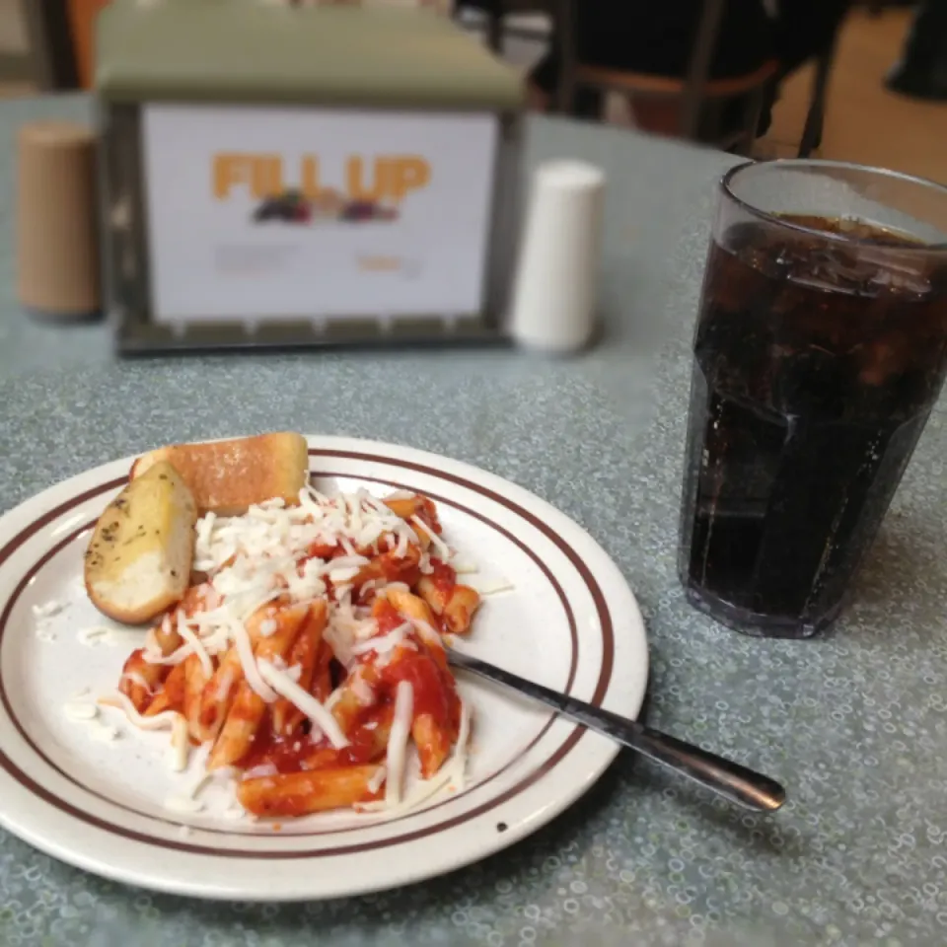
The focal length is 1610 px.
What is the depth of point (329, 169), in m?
0.846
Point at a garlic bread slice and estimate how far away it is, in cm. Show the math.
Pixel: (142, 548)
Endpoints: (116, 619), (170, 464)
Size in pixels = √((170 − 116)² + (619 − 464)²) = 164 px
Real size ≈ 6.5 cm
Distance = focal length × real size / size in pixels = 1610 × 6.5 / 164 = 63.8 cm
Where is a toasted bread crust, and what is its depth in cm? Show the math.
Pixel: (236, 470)
Endpoints: (131, 472), (307, 470)
Size in pixels = √((307 − 131)² + (472 − 470)²) = 176 px
Real size ≈ 7.5 cm
Distance = focal length × real size / size in pixels = 1610 × 7.5 / 176 = 68.6 cm
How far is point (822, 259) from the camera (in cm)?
61.1
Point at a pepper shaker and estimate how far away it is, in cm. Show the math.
Pixel: (58, 222)
Endpoints: (54, 121), (60, 319)
Size in pixels = √((60 − 54)² + (319 − 121)²) = 198 px
Real size ≈ 10.7 cm
Distance = focal length × real size / size in pixels = 1610 × 10.7 / 198 = 87.0 cm
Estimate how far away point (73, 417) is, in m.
0.809
